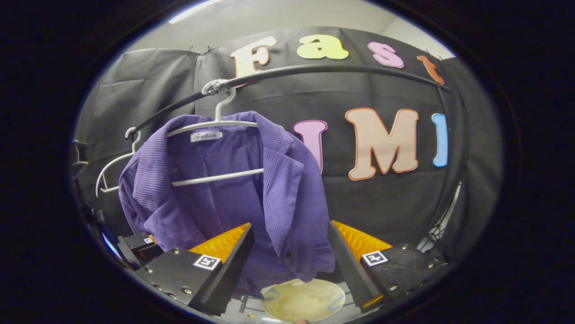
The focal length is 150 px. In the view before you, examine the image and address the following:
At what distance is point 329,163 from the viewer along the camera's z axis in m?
0.568

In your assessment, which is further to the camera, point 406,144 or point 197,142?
point 406,144

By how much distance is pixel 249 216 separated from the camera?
11.31 inches

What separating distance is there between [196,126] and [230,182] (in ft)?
0.435

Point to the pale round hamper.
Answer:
[303,305]

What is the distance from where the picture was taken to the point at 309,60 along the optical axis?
50.1 centimetres

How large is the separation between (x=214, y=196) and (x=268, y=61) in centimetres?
72.6

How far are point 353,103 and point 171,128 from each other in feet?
1.960

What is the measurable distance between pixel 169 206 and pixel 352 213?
655mm

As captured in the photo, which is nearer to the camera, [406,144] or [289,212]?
[289,212]

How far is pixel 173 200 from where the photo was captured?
14.9cm

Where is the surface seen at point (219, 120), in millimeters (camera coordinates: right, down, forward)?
(-118, -86, 215)

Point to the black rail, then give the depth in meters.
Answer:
[315, 70], 0.191 meters

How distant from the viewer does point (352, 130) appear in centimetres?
51.2

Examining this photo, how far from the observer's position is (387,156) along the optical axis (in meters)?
0.502

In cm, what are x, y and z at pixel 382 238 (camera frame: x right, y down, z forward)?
(49.6, 43.3, 54.1)

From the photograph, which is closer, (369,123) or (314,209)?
(314,209)

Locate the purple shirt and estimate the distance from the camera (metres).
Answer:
(233, 189), 0.263 metres

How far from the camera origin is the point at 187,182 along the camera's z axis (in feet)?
0.610

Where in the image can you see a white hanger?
[215, 123]

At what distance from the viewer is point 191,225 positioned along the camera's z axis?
0.170 meters
